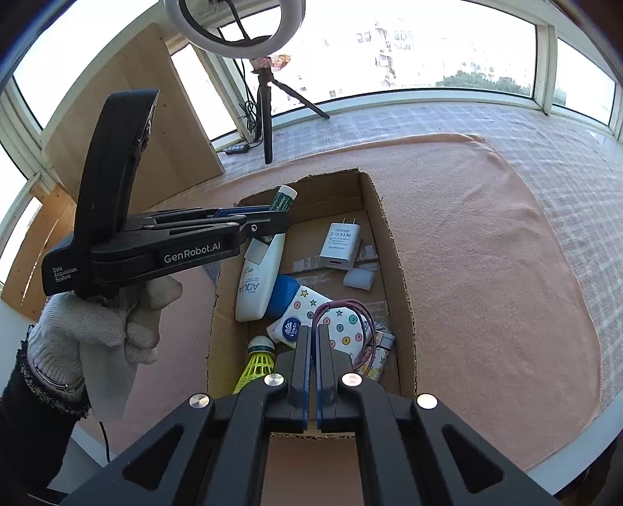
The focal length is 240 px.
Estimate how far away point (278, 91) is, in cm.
45.7
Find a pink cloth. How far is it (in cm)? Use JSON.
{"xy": [486, 253], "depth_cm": 23.2}
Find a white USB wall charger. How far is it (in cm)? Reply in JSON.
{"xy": [340, 245], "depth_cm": 25.4}
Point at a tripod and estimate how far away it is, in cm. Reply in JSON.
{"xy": [267, 97], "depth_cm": 36.8}
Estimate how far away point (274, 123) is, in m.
0.514
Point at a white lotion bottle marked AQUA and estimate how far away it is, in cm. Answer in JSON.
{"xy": [258, 280], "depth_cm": 24.6}
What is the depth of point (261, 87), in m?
0.358
